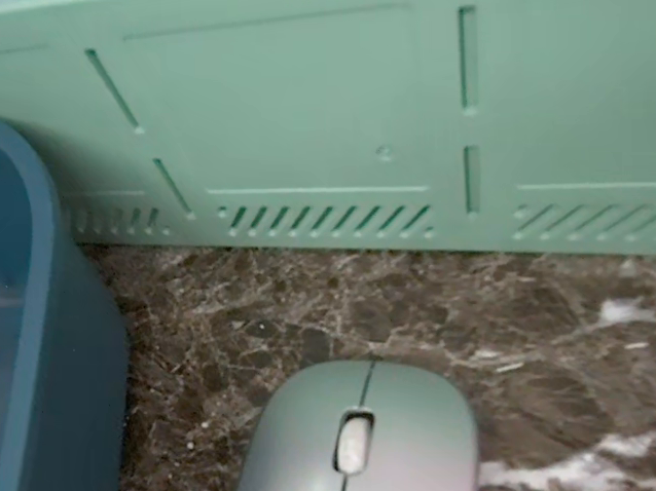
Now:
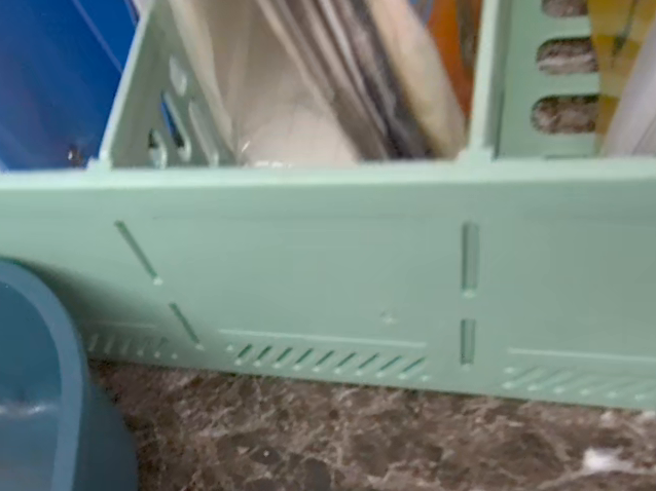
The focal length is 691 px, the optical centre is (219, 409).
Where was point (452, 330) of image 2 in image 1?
[455, 165]
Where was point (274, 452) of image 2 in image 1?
[270, 325]
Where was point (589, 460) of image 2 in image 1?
[607, 312]
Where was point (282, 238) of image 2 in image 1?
[263, 53]
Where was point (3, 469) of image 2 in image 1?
out of view
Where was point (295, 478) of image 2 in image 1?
[292, 349]
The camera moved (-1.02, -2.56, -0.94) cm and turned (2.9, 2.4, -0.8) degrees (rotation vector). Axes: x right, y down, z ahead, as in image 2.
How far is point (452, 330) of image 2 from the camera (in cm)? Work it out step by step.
Same point in image 1: (455, 165)
Lens distortion: small, but non-square pixels can throw off triangulation
Depth: about 17.5 cm
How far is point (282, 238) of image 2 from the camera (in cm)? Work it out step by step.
Same point in image 1: (263, 53)
Lens distortion: small, but non-square pixels can throw off triangulation
Depth: about 15.7 cm
